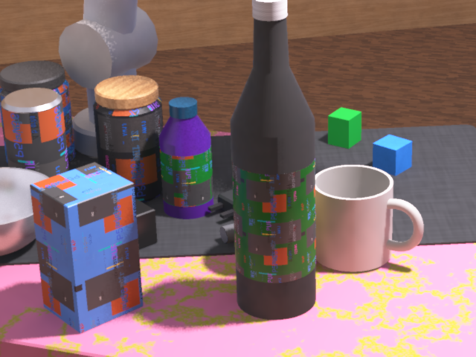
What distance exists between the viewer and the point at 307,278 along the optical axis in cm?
116.1

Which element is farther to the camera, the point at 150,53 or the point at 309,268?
the point at 150,53

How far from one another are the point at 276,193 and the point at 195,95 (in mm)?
2875

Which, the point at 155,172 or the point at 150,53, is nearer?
the point at 155,172

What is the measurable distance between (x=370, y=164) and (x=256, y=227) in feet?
1.21

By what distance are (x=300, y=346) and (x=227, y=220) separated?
0.837 ft

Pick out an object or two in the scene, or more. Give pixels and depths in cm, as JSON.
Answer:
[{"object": "block", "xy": [344, 128], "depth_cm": 149.6}, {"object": "can", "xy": [35, 131], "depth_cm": 134.0}]

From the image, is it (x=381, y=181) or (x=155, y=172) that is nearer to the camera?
(x=381, y=181)

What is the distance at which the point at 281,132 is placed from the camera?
3.562 feet

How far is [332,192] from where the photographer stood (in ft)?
4.20

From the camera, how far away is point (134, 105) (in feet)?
4.39

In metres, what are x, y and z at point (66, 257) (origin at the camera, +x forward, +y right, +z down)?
(1.129, -0.155, 0.072)

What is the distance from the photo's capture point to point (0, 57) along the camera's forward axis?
4.28 meters

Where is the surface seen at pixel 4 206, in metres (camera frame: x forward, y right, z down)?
(1.355, -0.254, 0.030)

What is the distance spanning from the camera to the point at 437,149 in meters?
1.49

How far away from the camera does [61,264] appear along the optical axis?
1141 mm

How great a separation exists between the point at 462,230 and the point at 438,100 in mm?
2598

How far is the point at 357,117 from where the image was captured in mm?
1505
